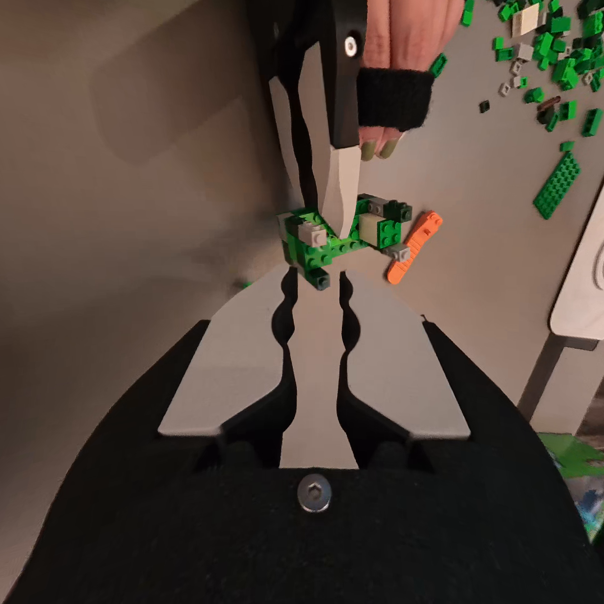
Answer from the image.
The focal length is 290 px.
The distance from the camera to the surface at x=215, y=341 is 0.087 metres.
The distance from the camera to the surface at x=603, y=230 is 0.337 metres.
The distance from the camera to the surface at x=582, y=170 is 0.302 metres.
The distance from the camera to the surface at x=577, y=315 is 0.373 metres.
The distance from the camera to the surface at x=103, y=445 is 0.063 metres.
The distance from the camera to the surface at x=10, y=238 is 0.175 metres.
